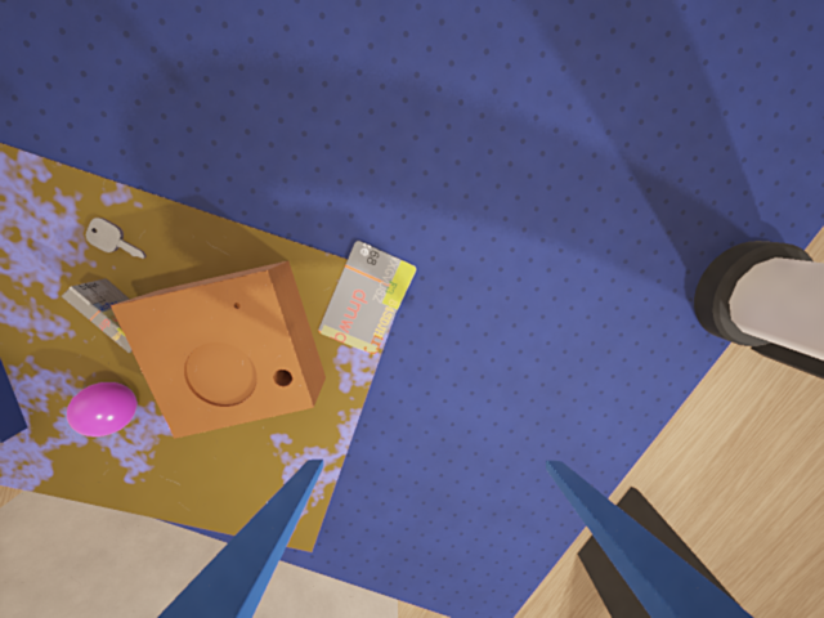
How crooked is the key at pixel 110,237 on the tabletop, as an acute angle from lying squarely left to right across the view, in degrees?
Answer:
33°
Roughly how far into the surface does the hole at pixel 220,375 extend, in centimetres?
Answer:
0.3 centimeters
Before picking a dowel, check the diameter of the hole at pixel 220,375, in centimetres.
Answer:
5.1 centimeters
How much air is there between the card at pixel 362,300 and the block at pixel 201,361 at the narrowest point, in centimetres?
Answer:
0.7 centimeters
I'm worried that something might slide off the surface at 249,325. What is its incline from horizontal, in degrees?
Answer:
0°
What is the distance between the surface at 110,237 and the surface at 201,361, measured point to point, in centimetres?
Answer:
12.3 centimeters
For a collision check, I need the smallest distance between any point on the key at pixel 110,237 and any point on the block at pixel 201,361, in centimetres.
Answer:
2.7 centimeters
